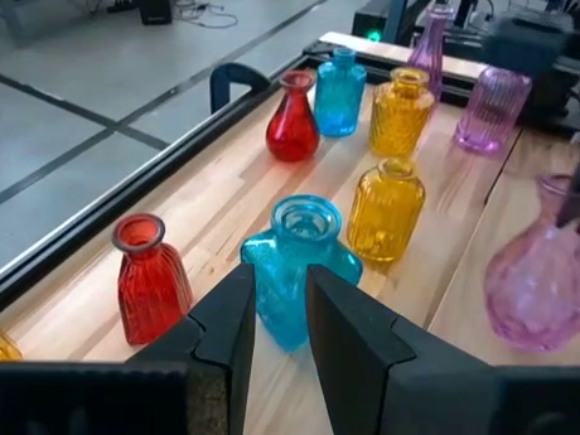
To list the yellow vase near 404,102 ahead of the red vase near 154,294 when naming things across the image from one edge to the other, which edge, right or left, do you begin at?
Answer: right
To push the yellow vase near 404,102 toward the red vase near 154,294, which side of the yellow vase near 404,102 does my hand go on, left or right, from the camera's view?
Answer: right
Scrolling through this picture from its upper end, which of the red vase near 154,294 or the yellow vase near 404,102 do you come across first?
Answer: the yellow vase
